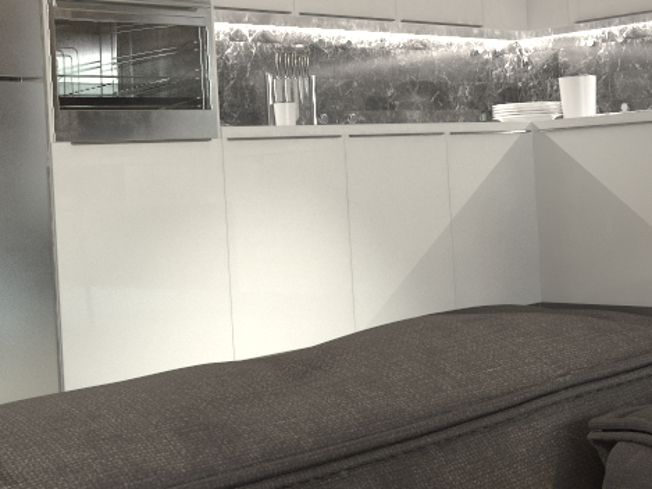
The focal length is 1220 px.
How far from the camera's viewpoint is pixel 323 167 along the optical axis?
4.76 m

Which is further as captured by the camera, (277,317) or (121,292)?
(277,317)

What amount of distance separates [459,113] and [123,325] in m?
2.65

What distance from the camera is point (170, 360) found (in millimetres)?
4273

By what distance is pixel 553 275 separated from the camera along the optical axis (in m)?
5.65

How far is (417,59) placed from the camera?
5991mm

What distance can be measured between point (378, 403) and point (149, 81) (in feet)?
11.9

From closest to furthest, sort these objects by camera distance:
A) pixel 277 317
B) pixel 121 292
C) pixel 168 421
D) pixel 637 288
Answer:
pixel 168 421 → pixel 121 292 → pixel 277 317 → pixel 637 288

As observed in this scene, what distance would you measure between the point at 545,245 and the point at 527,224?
133mm

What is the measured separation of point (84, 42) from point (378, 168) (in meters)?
1.42

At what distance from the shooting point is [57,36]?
397cm

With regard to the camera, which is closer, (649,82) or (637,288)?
(637,288)

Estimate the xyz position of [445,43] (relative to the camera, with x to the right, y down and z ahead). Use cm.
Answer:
(61, -102, 613)

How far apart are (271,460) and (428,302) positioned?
457 centimetres

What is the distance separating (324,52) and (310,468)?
5.03m

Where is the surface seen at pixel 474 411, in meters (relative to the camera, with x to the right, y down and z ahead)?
(0.08, 0.09, 0.69)

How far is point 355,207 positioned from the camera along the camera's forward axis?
4.88 m

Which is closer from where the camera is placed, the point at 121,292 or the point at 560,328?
the point at 560,328

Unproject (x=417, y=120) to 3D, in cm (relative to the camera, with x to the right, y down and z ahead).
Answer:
(45, -61, 599)

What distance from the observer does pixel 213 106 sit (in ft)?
14.4

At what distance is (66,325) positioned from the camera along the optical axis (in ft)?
13.1

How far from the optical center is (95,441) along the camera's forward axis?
2.04ft

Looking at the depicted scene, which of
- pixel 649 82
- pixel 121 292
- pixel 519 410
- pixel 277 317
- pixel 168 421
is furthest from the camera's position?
pixel 649 82
